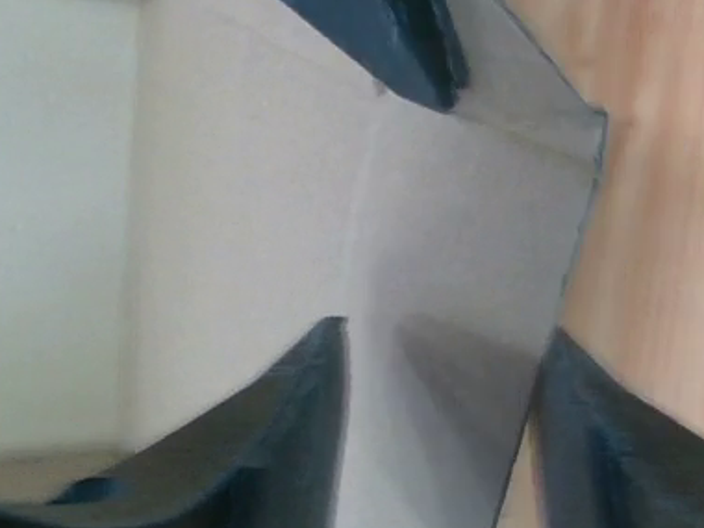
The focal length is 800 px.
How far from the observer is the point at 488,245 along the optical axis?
0.141 meters

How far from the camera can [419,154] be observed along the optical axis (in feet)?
0.521

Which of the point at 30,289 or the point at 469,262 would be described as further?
the point at 30,289

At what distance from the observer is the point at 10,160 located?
0.331 meters

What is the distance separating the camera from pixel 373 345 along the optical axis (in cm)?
17.2

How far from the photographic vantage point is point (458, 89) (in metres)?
0.127

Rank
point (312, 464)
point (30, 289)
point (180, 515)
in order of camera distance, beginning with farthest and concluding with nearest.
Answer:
point (30, 289) → point (312, 464) → point (180, 515)

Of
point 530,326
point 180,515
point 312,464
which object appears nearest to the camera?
point 180,515

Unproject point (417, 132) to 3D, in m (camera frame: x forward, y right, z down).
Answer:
(0.160, 0.013, -0.026)

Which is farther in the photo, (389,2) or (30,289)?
(30,289)

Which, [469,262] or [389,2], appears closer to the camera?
[389,2]

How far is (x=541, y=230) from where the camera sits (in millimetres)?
130

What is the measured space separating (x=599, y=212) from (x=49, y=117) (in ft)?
0.713

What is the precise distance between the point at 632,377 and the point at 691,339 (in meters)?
0.026

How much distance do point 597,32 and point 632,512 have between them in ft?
0.711

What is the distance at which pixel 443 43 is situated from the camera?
0.382 feet

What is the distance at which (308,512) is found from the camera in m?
0.102

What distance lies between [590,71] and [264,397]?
0.195 m

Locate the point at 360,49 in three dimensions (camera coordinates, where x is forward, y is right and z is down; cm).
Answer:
(12.3, 0.1, -3.3)

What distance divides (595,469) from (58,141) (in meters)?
0.299

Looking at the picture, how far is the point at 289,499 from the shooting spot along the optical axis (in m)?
0.089

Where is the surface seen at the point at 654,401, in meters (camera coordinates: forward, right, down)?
(0.271, 0.106, 0.048)

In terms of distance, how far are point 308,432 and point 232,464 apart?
0.060 feet
